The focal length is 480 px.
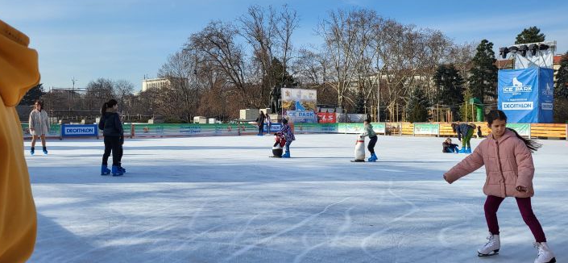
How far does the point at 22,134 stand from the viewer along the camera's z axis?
3.45 feet

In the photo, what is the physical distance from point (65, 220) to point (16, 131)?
5.00m

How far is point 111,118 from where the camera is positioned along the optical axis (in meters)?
9.45

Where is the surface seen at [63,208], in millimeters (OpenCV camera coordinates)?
(-2825, 985, 6212)

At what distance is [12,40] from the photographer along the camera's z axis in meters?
0.97

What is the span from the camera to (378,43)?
54618 mm

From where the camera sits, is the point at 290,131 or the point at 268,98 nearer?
the point at 290,131

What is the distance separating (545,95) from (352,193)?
27496mm

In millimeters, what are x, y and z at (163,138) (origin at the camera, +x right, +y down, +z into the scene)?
(-7375, 418, 29609)

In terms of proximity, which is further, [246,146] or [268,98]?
[268,98]

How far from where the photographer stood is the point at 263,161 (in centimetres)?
1288

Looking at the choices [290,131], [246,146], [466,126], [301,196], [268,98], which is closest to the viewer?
[301,196]

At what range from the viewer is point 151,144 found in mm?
21513

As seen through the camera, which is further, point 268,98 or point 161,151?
point 268,98

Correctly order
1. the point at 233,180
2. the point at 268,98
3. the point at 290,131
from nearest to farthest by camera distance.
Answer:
1. the point at 233,180
2. the point at 290,131
3. the point at 268,98

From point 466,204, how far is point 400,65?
52.0 meters

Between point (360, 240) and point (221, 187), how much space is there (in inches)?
152

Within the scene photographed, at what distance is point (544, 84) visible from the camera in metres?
30.0

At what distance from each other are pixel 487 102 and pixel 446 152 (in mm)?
45635

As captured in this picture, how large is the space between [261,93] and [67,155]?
39.5 m

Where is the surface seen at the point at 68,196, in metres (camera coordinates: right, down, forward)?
(-3.16, 0.95, 7.12)

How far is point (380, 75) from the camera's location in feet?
186

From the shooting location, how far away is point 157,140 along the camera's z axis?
2573cm
